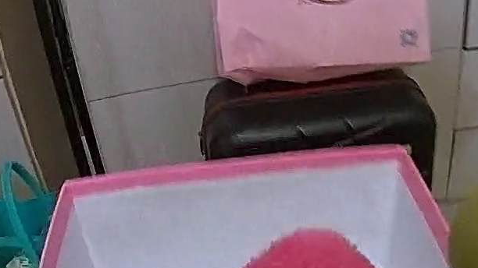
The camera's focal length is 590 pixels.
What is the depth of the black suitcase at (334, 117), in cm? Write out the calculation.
Physical size ≈ 36.2 cm
Edges: (204, 103), (435, 129)
Apparent size = √((435 - 204)² + (129 - 103)²) = 232 px
Depth = focal length × physical size / apparent size = 590 × 36.2 / 232 = 92.1 cm
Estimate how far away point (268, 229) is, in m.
0.361
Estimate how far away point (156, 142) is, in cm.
103.5
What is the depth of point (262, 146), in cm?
83.4
